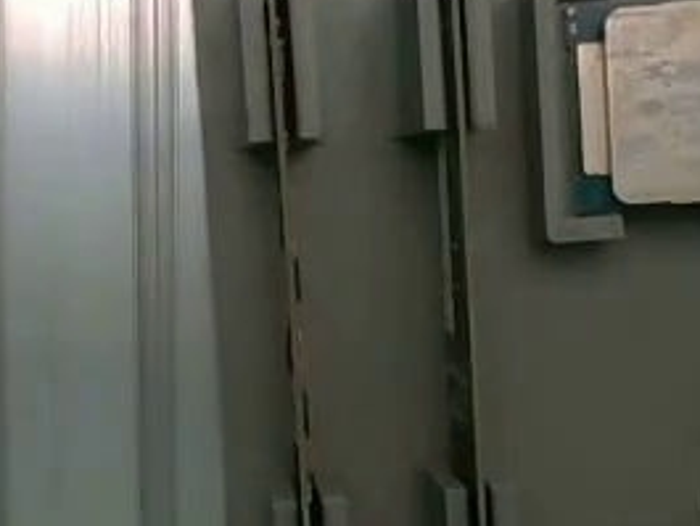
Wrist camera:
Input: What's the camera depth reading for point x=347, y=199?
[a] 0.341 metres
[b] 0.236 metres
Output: b
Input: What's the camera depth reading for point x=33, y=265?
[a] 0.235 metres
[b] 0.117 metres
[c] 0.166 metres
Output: a
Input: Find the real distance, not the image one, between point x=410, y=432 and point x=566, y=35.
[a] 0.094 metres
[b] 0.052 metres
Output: a
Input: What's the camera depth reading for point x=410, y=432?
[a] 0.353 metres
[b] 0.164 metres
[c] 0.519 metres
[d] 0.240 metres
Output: d
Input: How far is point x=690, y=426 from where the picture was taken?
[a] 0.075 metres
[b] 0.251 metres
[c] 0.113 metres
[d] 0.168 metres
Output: b
